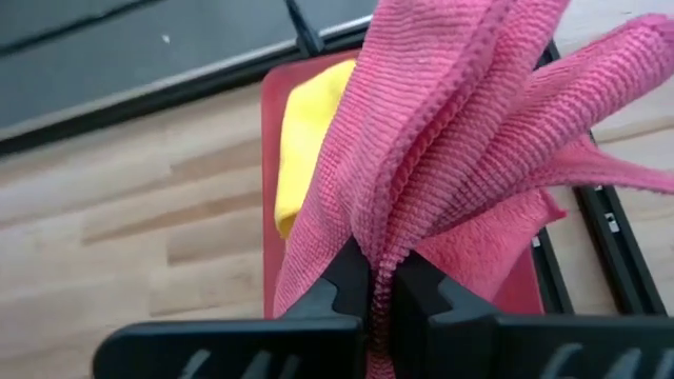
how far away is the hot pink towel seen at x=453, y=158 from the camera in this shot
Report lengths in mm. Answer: Roughly 83 millimetres.
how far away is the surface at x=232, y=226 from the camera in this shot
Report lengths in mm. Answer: Roughly 357 millimetres.
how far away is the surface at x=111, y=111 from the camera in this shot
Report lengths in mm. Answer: Roughly 433 millimetres.
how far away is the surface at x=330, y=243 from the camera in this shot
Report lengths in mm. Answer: Roughly 109 millimetres.
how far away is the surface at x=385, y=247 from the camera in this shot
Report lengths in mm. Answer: Roughly 86 millimetres.
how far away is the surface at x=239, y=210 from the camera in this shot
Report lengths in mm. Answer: Roughly 360 millimetres.
